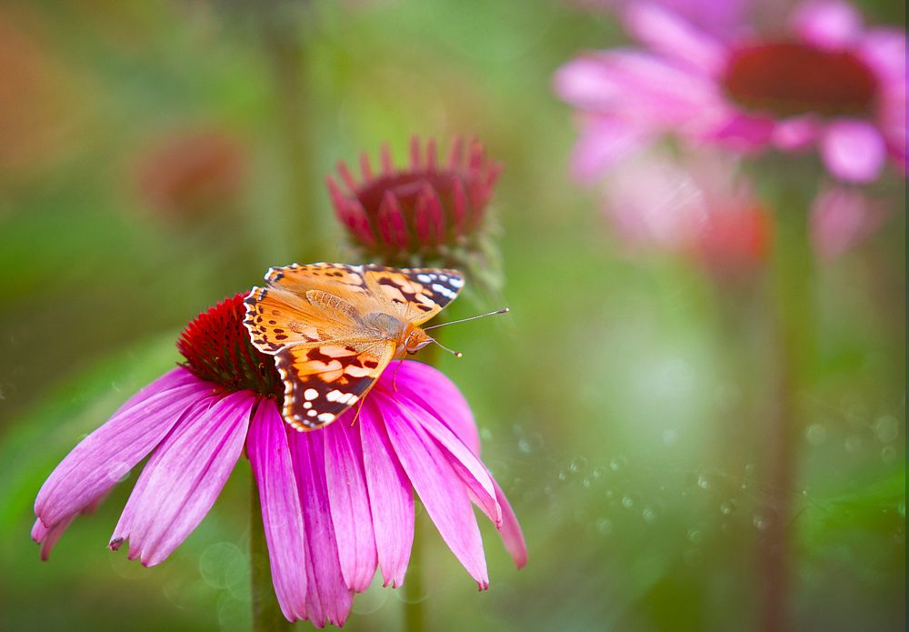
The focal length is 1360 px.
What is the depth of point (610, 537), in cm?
35.6
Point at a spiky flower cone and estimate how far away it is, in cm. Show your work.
Pixel: (424, 209)
Edge pixels: (329, 189), (496, 229)
Span in the image = √((496 - 329)² + (229 - 189)²) = 172 px
Real span ≈ 3.7 cm
Depth = focal length × real span / span in the image = 1360 × 3.7 / 172 = 29.3 cm
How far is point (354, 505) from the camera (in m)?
0.226
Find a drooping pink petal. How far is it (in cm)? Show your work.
Pixel: (279, 508)
Edge pixels: (263, 401), (295, 619)
Span in the image = √((295 - 263)² + (619 - 401)²) = 220 px
Real span ≈ 3.7 cm
Depth = focal length × real span / span in the image = 1360 × 3.7 / 220 = 22.9 cm
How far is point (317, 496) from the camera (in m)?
0.228
